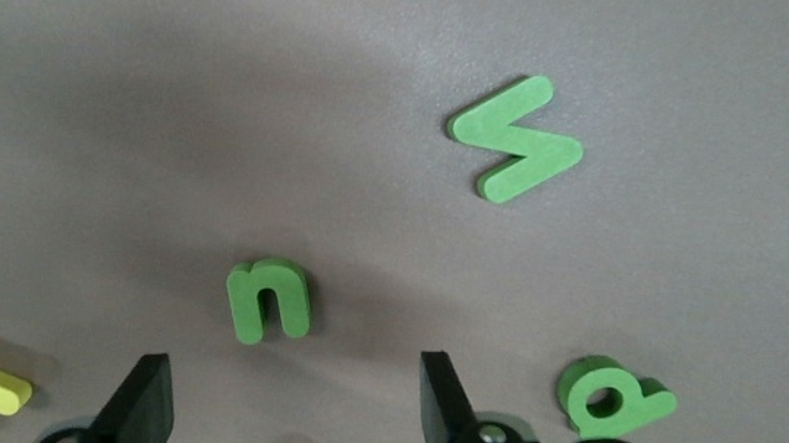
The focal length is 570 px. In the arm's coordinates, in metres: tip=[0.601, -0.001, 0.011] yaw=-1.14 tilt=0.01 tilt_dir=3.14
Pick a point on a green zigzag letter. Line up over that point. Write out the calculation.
Green zigzag letter: pixel (543, 156)
Going straight down, the gripper lands at: (298, 346)
Gap right in the image ≈ 0.074 m
Gap up in the image ≈ 0.061 m
Image right, in the arm's axes = (cos(yaw), sin(yaw)) = (cos(-1.14), sin(-1.14)) = (0.418, -0.909)
Image up, in the arm's axes = (-sin(yaw), cos(yaw)) = (0.909, 0.418)
Move = gap right × image right + gap up × image up = 0.074 × (0.418, -0.909) + 0.061 × (0.909, 0.418) = (0.086, -0.042) m
New position = tip + move = (0.601, -0.001) + (0.086, -0.042) = (0.687, -0.043) m
Length of the move = √(0.086² + (-0.042)²) = 0.096 m
Lined up to begin with (within 0.02 m)? 0.096 ≥ 0.02, so no
